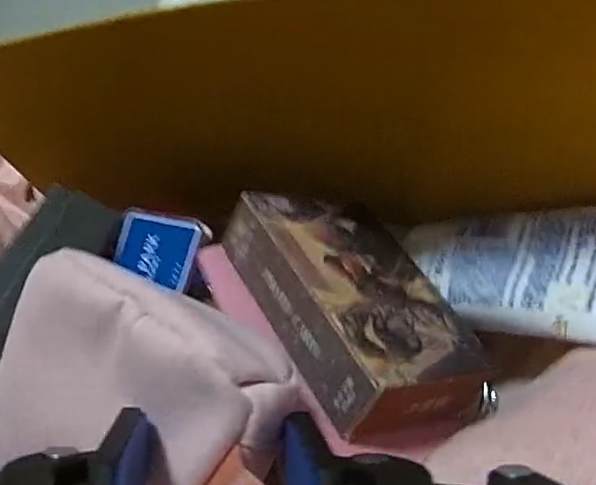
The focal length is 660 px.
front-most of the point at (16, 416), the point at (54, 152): the point at (16, 416)
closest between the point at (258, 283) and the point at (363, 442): the point at (363, 442)
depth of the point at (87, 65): 23.3cm
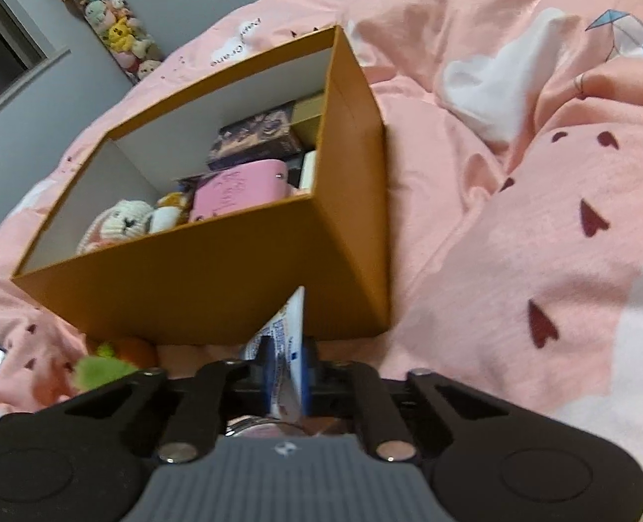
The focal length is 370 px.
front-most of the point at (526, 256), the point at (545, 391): the point at (545, 391)
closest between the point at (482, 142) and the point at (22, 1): the point at (482, 142)
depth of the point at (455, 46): 28.1cm
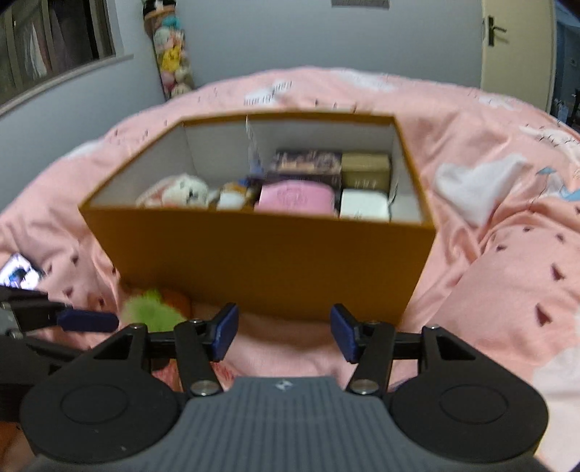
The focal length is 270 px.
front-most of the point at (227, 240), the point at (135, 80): the point at (227, 240)
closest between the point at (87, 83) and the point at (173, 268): the point at (173, 268)
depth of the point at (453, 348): 7.0cm
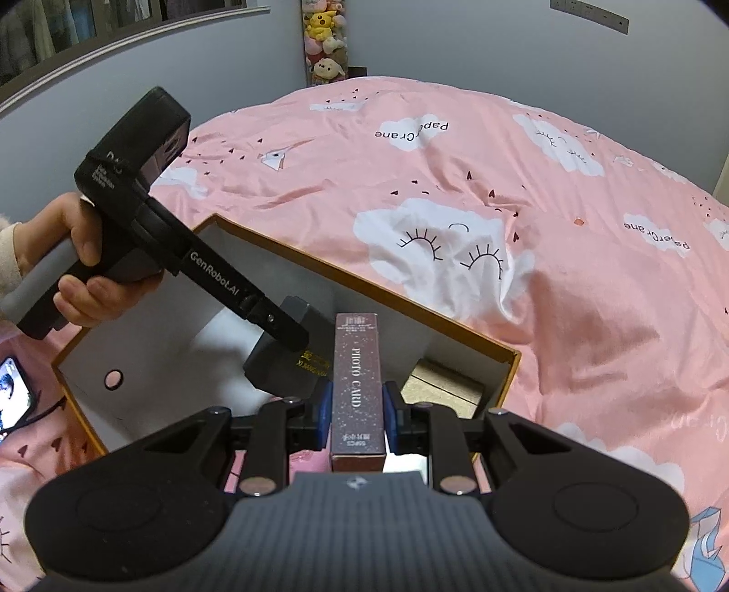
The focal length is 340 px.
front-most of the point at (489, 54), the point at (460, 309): the point at (460, 309)
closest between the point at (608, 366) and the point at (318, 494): the point at (318, 494)
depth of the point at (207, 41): 115.3cm
